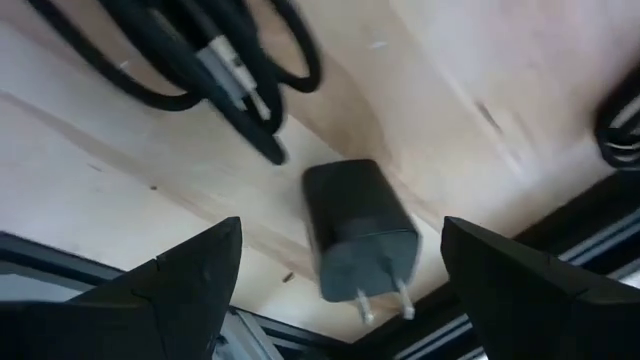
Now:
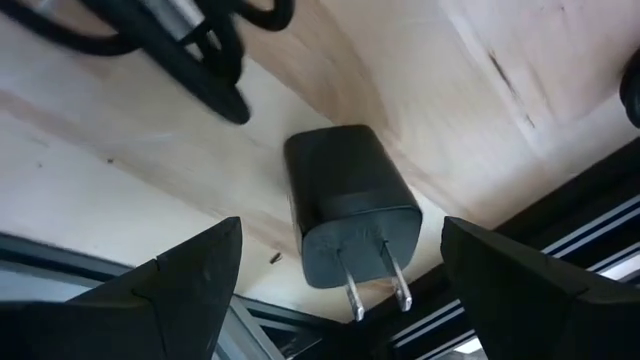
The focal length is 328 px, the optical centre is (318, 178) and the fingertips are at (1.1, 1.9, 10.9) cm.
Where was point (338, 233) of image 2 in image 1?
[350, 252]
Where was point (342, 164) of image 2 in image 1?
[353, 193]
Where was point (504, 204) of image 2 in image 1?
[497, 228]
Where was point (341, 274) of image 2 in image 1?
[352, 289]
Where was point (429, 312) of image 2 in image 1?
[435, 329]
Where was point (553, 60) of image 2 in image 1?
[532, 105]
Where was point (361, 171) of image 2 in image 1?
[368, 198]
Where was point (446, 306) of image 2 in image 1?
[452, 322]
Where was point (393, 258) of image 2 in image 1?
[397, 275]
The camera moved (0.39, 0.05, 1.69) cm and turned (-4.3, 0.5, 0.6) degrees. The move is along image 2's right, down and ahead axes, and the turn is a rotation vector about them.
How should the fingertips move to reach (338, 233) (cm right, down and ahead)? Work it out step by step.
In image 1: (350, 252)
Lens distortion: small
With the camera's turn undone = (350, 252) rotated by (4.3, -0.5, -0.6) degrees = (347, 226)
Parallax in x = 347 - 338 = 9 px, too small to triangulate
Estimated depth ≈ 8.3 cm
Right of the camera = (x - centre x) * depth / focal length = (338 - 318) * 8.3 / 328 = 0.5 cm
Down from the camera = (y - centre y) * depth / focal length = (233 - 178) * 8.3 / 328 = 1.4 cm
Offset = (right, down, depth) - fingertips = (0.5, 1.4, 8.3) - (1.1, 1.9, 10.9) = (-0.6, -0.5, -2.6) cm
Between the fingers? maybe
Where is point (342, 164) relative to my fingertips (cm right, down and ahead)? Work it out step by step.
In image 1: (353, 193)
Lens distortion: small
With the camera's turn undone = (353, 193) rotated by (4.3, -0.5, -0.6) degrees = (350, 168)
Parallax in x = 350 - 342 = 8 px, too small to triangulate
Estimated depth ≈ 9.3 cm
Right of the camera = (x - centre x) * depth / focal length = (342 - 318) * 9.3 / 328 = 0.7 cm
Down from the camera = (y - centre y) * depth / focal length = (164 - 178) * 9.3 / 328 = -0.4 cm
Offset = (right, down, depth) - fingertips = (0.7, -0.4, 9.3) - (1.1, 1.9, 10.9) = (-0.4, -2.3, -1.6) cm
Between the fingers? no
